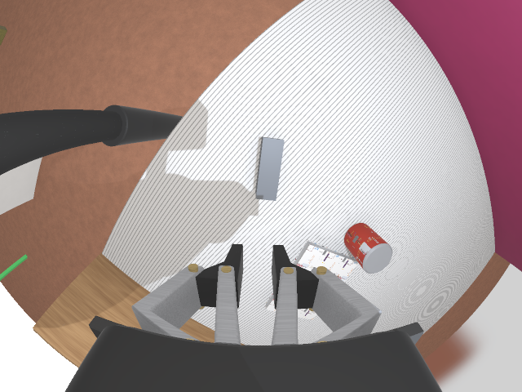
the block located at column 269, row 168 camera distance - 36.1 cm
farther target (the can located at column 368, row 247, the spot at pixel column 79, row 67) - the spot at pixel column 79, row 67
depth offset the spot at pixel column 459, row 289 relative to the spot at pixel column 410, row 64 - 27.0 cm
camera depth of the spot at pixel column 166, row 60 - 83.7 cm
